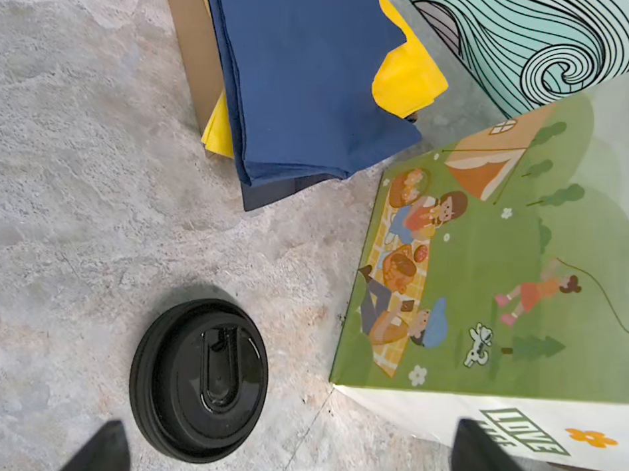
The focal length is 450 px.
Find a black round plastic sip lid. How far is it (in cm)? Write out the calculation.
Pixel: (201, 368)
Opposite edges: (131, 374), (266, 385)
Size in the image = sqrt((266 - 131)**2 + (385 - 374)**2) = 135 px
Real size ~ 8.5 cm
Distance = focal length * real size / size in the image = 450 * 8.5 / 135 = 28.3 cm
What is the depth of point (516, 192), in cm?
32.5
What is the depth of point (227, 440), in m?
0.264
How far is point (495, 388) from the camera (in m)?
0.258
